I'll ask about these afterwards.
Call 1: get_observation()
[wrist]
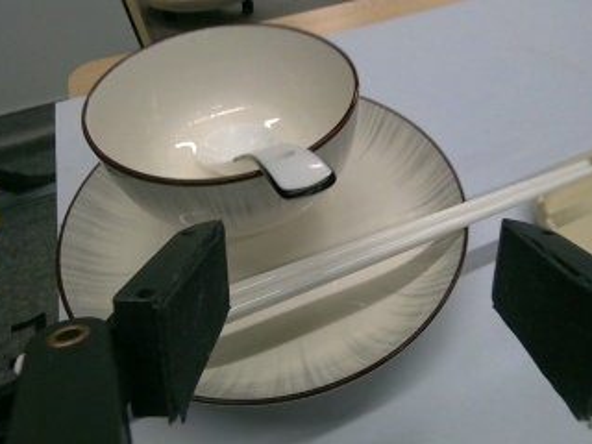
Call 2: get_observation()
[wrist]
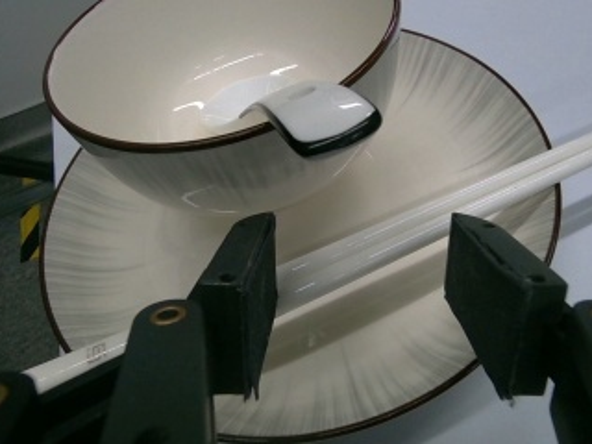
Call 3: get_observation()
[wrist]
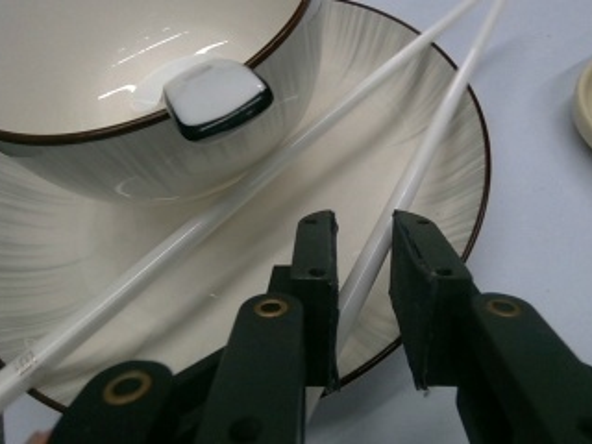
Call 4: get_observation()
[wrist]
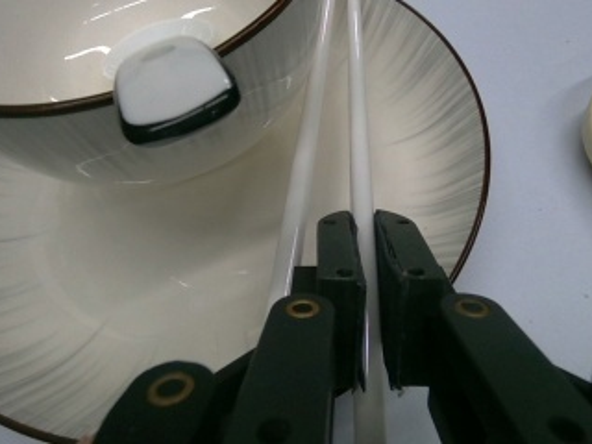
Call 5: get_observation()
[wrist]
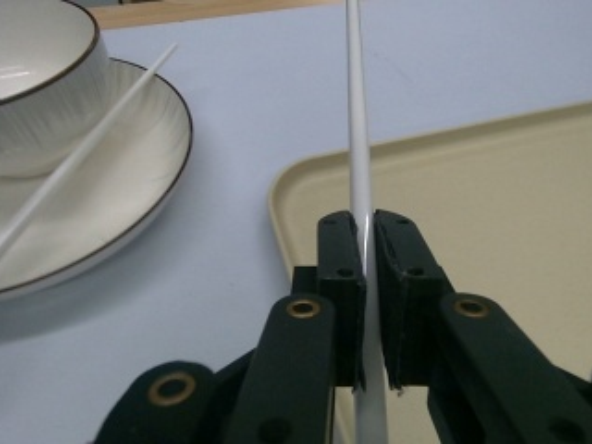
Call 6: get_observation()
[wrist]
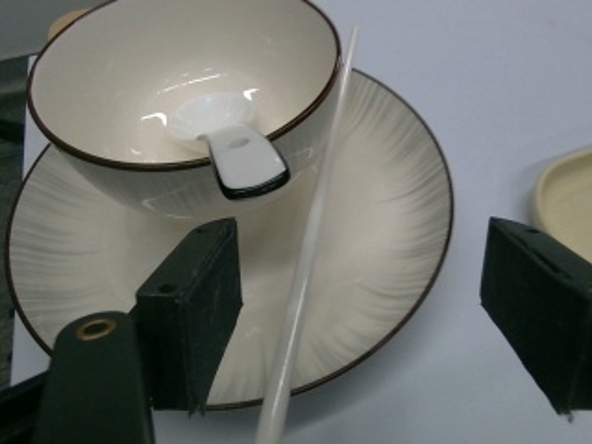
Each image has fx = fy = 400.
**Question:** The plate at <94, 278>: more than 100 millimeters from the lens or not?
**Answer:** Yes

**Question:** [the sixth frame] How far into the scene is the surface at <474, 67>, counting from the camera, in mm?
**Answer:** 252

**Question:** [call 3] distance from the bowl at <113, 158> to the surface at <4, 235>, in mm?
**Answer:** 82

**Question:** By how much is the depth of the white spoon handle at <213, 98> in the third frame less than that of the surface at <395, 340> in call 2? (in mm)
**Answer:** 53

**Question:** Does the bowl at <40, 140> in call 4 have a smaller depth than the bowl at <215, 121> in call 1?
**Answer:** Yes

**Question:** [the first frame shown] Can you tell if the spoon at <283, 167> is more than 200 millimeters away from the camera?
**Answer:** No

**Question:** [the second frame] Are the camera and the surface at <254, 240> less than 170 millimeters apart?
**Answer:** Yes

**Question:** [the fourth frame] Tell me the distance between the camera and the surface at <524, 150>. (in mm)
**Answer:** 148

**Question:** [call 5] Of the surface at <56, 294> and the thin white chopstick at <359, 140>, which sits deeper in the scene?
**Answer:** surface at <56, 294>

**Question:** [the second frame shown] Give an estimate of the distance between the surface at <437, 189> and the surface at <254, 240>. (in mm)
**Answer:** 99

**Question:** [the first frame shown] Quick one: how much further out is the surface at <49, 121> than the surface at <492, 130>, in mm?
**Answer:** 1047

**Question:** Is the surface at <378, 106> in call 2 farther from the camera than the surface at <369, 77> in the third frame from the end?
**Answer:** No

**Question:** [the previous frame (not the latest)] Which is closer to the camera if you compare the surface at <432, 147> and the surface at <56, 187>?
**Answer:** surface at <56, 187>

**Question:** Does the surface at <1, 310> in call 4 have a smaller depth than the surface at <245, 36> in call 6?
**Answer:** Yes

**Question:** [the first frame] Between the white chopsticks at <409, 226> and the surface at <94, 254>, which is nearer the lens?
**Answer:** white chopsticks at <409, 226>

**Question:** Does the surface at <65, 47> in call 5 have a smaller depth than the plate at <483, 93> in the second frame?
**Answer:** No

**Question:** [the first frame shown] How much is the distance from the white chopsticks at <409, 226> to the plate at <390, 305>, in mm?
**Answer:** 35

